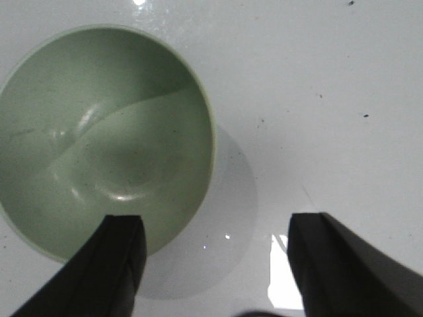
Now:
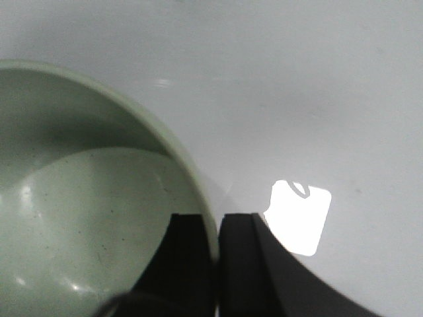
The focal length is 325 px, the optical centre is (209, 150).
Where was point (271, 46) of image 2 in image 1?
[161, 29]
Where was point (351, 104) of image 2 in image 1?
[230, 58]
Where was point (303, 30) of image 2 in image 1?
[181, 13]
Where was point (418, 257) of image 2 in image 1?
[320, 168]
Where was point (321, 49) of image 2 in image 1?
[198, 23]
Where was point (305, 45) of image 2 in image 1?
[185, 23]
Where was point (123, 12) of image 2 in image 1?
[48, 28]
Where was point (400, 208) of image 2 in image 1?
[292, 130]
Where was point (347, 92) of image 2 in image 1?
[225, 50]
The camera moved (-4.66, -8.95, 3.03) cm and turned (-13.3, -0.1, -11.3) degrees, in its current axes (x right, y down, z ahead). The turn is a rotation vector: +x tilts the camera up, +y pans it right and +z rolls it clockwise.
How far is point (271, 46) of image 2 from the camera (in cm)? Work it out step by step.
Same point in image 1: (161, 29)
Lens distortion: small
Without the rotation = (161, 29) rotated by (13.3, 0.1, 11.3) degrees = (191, -75)
Shift in y = -75 - 46 = -121 px
Pixels from centre = -75 - 150 = -225 px
Depth = (focal length * move down - pixels from centre * move ahead) / shift = (325 * (-8.95) - (-225) * 3.03) / (-121) = (-2908.75 - (-681.75)) / (-121) = -2227 / (-121) = 18.4 cm
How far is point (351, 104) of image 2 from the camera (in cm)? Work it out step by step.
Same point in image 1: (230, 58)
Lens distortion: small
Without the rotation = (230, 58) rotated by (13.3, 0.1, 11.3) degrees = (260, -24)
Shift in y = -24 - 104 = -128 px
Pixels from centre = -24 - 150 = -174 px
Depth = (focal length * move down - pixels from centre * move ahead) / shift = (325 * (-8.95) - (-174) * 3.03) / (-128) = (-2908.75 - (-527.22)) / (-128) = -2381.53 / (-128) = 18.6 cm
